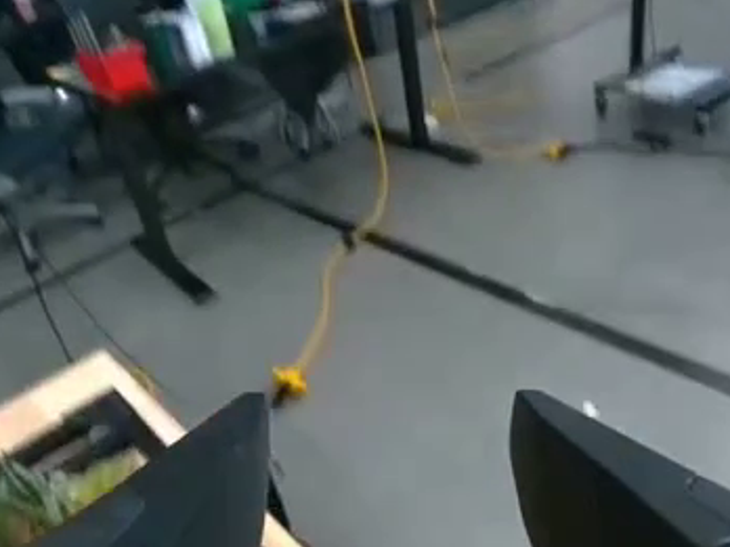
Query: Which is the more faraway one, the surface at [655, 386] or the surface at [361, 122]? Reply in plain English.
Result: Probably the surface at [361, 122].
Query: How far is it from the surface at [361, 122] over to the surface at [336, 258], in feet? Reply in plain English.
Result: Looks like 4.4 ft.
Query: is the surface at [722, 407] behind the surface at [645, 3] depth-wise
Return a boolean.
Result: false
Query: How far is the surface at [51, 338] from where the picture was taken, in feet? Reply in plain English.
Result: The camera is 8.3 ft from the surface at [51, 338].
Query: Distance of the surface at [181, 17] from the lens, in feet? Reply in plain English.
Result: Roughly 7.7 ft.
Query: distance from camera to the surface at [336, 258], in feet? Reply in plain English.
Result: The surface at [336, 258] sits about 8.7 ft away.
